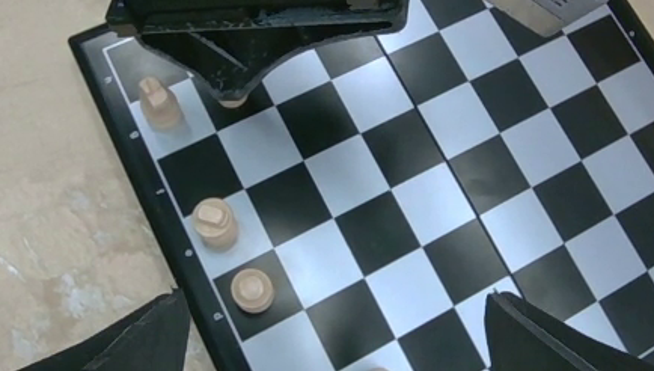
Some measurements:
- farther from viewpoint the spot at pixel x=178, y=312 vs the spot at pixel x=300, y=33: spot at pixel x=300, y=33
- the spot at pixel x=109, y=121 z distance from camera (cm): 32.1
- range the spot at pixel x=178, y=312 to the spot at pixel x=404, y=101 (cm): 22.1
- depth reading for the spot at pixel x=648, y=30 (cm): 35.4
